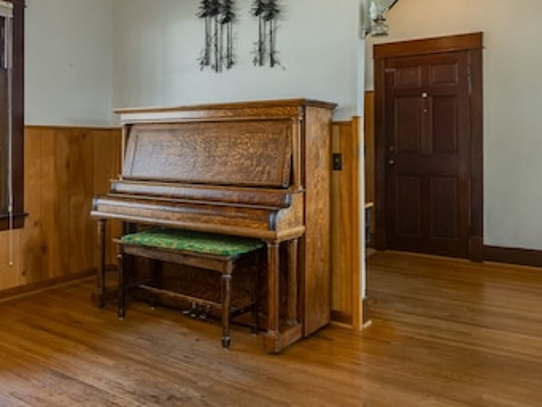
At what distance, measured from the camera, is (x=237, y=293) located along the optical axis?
11.3ft

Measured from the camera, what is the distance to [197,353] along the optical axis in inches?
116

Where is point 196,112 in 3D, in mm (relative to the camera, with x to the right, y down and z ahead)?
(-500, -608, 3408)

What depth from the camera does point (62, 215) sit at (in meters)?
4.12

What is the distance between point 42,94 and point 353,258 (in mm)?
2607

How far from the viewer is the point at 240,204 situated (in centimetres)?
306

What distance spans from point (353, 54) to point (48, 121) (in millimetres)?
2380

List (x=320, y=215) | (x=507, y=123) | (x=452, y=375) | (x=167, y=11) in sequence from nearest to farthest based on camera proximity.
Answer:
1. (x=452, y=375)
2. (x=320, y=215)
3. (x=167, y=11)
4. (x=507, y=123)

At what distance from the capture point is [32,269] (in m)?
3.92

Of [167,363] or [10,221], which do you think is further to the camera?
[10,221]

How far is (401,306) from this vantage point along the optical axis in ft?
12.9

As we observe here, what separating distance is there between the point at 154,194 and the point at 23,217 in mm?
1175

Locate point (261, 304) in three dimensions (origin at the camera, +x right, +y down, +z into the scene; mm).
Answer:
(-72, 609, 3329)

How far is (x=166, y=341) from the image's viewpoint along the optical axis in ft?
10.2

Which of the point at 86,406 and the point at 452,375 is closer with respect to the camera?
the point at 86,406

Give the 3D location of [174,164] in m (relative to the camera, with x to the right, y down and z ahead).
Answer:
(-0.66, -0.27, 3.48)

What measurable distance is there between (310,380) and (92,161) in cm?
265

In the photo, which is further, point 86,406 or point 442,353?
point 442,353

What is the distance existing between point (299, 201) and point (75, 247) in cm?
216

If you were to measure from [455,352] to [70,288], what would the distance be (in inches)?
109

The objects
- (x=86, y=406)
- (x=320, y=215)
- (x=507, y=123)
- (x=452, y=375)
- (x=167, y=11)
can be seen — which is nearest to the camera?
(x=86, y=406)

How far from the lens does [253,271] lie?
335cm

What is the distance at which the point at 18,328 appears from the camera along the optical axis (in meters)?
3.23
